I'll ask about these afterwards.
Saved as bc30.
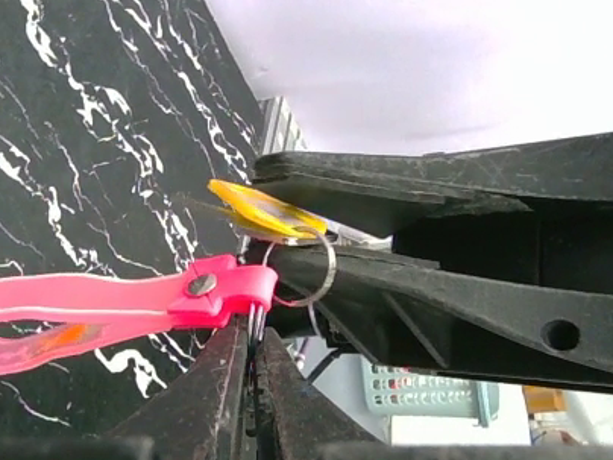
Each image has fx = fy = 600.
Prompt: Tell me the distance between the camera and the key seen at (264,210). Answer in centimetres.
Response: 15.7

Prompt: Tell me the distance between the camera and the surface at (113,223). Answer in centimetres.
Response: 38.9

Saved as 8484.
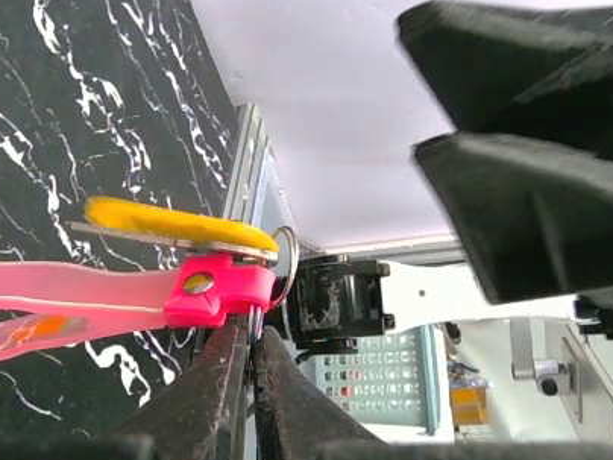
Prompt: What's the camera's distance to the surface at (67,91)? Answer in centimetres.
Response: 36.0

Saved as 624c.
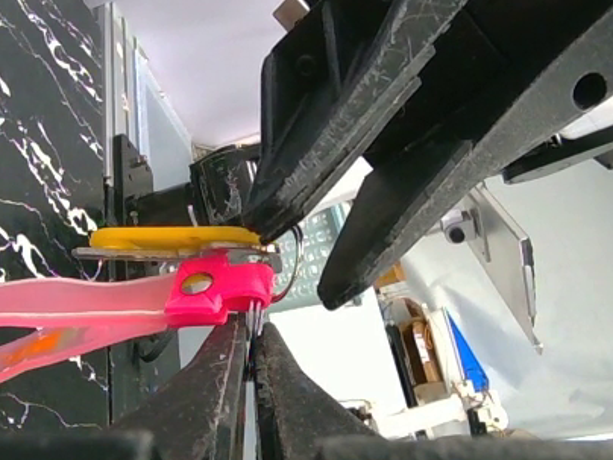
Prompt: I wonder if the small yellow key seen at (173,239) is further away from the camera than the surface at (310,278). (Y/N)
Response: N

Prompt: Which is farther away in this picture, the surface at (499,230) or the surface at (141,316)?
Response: surface at (499,230)

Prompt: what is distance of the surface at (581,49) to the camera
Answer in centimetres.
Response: 14.5

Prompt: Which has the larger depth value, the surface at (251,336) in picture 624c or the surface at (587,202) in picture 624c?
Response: surface at (587,202) in picture 624c

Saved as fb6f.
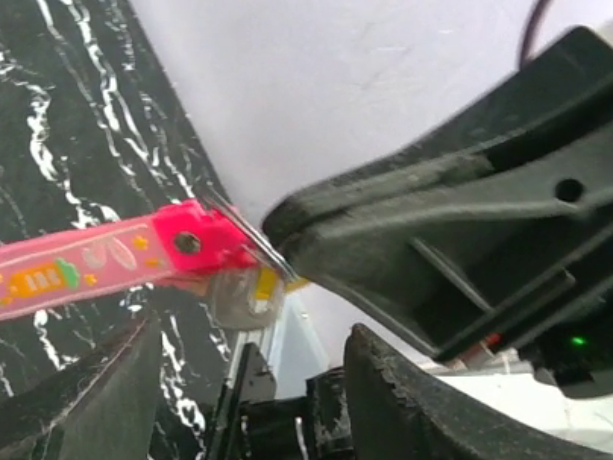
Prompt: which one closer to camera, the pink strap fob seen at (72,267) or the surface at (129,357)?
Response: surface at (129,357)

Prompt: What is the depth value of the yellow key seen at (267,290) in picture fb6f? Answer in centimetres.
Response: 14.6

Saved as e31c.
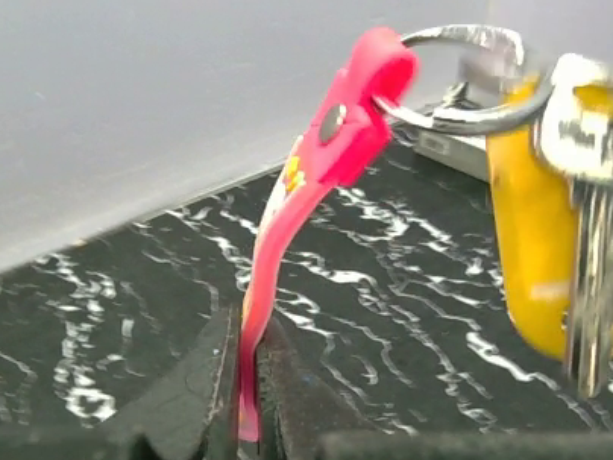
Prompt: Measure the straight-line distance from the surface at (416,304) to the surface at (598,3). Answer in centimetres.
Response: 39.3

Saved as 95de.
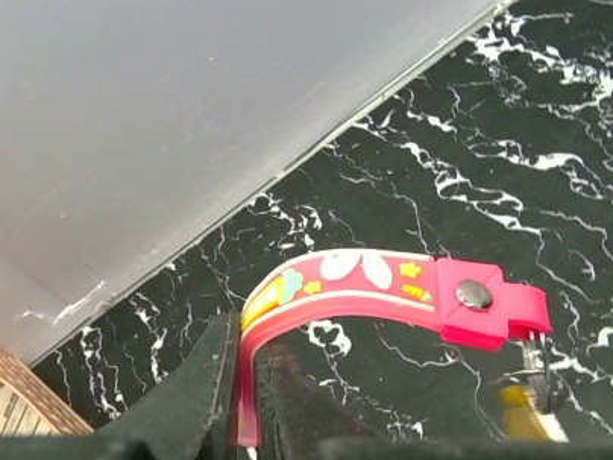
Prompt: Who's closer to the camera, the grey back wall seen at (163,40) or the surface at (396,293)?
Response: surface at (396,293)

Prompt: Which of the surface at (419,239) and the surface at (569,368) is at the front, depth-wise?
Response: surface at (569,368)

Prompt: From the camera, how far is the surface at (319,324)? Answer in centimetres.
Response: 46.5

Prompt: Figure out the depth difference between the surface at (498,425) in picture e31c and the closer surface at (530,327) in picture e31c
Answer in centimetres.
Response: 26.8

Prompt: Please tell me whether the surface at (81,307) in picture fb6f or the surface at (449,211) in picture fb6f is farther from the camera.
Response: surface at (81,307) in picture fb6f

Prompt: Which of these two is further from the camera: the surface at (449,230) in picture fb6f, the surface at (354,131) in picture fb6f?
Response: surface at (354,131) in picture fb6f

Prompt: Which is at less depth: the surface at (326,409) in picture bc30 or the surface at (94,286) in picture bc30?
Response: surface at (326,409) in picture bc30

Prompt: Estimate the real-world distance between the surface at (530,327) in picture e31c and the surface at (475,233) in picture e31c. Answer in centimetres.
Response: 44.3

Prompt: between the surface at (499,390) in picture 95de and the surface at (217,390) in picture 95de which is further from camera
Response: surface at (499,390) in picture 95de

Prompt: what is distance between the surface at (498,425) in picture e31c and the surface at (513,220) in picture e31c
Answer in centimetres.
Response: 30.4

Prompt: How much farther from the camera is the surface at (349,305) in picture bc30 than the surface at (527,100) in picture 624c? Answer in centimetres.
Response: 4.0

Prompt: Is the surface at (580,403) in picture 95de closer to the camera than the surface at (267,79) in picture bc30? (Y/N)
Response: Y

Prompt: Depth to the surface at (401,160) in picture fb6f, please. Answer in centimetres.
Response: 16.1

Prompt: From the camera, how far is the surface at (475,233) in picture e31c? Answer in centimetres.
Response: 53.0

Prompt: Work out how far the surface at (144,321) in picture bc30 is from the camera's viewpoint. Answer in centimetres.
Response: 14.4

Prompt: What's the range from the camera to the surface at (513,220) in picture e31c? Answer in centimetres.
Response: 10.2

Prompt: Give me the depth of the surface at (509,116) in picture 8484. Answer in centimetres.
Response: 21.4

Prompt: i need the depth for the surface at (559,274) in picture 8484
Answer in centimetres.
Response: 19.3

